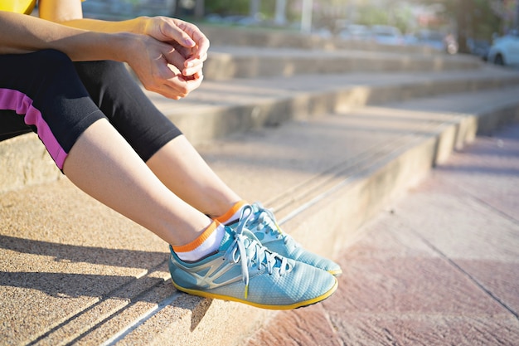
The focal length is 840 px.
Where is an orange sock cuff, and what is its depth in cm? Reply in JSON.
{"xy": [198, 239], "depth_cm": 125.2}
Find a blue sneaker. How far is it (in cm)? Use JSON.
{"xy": [252, 275], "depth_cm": 127.4}
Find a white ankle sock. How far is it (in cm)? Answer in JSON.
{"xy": [202, 244], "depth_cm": 125.5}
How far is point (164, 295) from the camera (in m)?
1.258
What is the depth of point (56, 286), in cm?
124.3
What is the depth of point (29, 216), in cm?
147.4
